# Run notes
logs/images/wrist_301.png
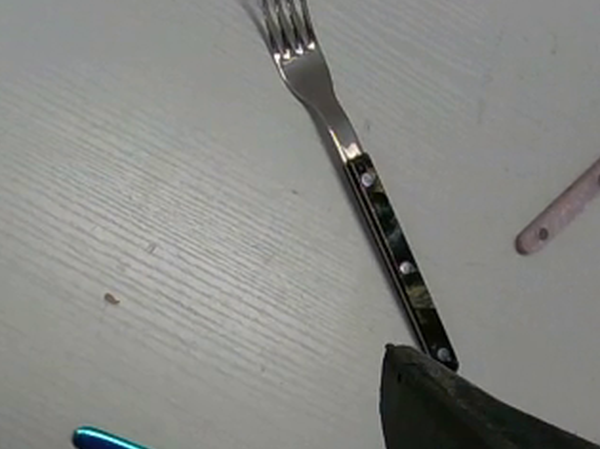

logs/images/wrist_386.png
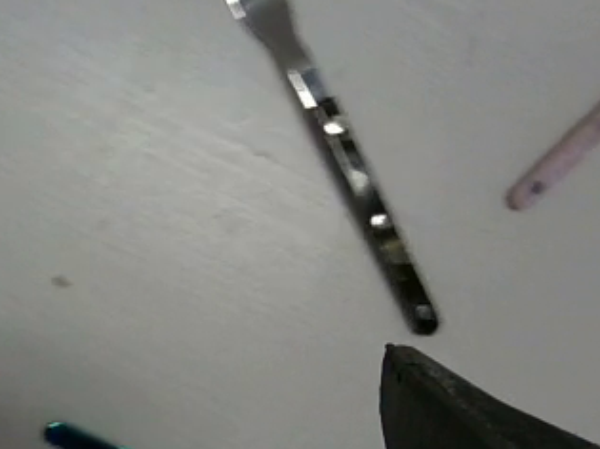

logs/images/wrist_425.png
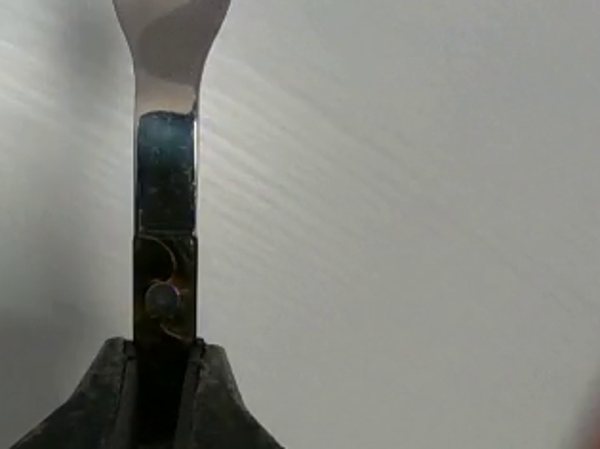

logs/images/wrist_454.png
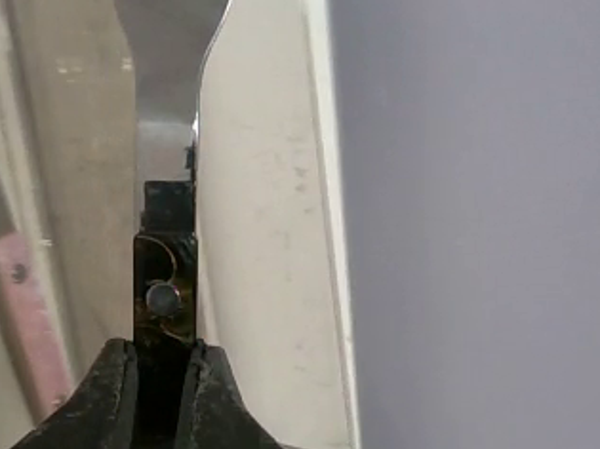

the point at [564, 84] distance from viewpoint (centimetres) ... 40.4
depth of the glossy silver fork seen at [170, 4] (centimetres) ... 13.8
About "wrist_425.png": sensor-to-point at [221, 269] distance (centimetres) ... 21.8
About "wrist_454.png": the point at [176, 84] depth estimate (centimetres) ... 13.9
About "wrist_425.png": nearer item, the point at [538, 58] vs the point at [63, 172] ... point at [63, 172]
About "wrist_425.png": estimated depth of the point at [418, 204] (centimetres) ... 23.9
